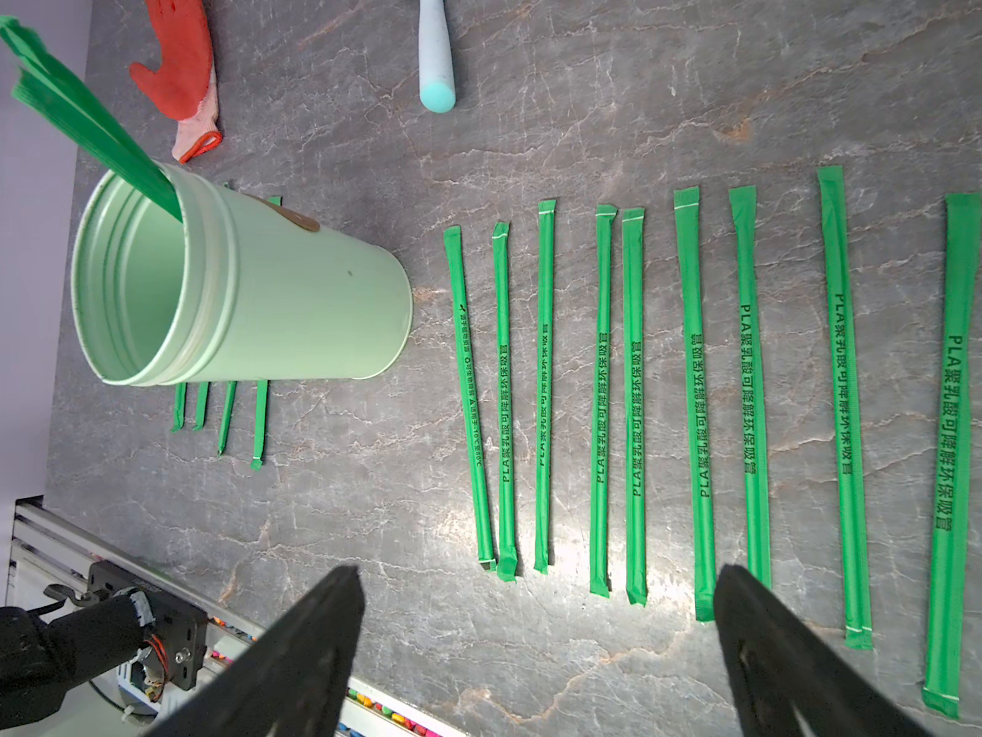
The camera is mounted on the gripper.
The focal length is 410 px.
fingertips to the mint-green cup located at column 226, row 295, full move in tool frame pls left: 15.1 centimeters, then up: 2.4 centimeters, then forward: 12.8 centimeters
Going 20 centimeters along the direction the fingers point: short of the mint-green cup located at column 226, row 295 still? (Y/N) N
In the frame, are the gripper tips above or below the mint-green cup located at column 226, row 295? below
